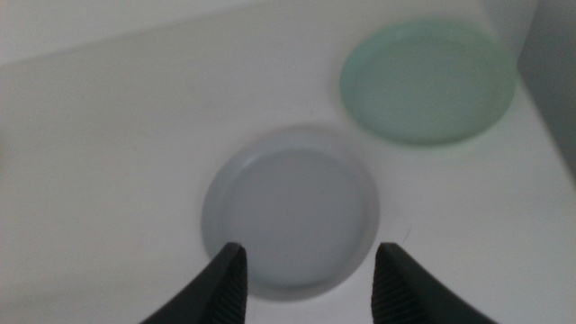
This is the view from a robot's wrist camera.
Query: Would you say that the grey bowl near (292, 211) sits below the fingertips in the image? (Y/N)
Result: N.
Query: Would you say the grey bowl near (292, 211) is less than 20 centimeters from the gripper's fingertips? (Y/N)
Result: N.
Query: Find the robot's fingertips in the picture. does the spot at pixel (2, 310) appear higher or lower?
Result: Lower.
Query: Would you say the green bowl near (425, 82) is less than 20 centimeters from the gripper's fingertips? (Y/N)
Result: N.
